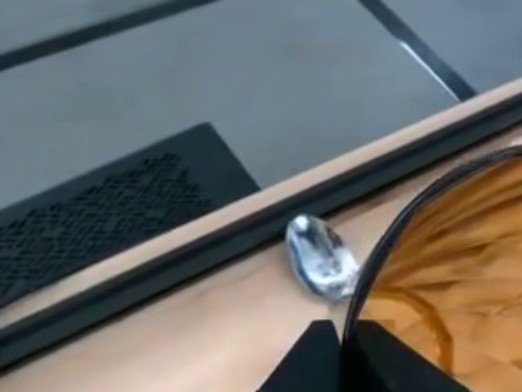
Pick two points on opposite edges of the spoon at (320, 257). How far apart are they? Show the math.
Real size ~ 4.1 cm
Edge pixels: (297, 276), (343, 240)
Size in the image = sqrt((343 - 297)**2 + (276 - 240)**2) = 58 px
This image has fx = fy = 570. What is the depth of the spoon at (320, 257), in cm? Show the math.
Distance from the camera = focal length * real size / size in the image = 570 * 4.1 / 58 = 40.3 cm
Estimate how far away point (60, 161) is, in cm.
160.2
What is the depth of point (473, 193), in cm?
12.9
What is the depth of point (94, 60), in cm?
183.8
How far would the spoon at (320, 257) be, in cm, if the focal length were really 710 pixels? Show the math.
Distance from the camera = focal length * real size / size in the image = 710 * 4.1 / 58 = 50.2 cm
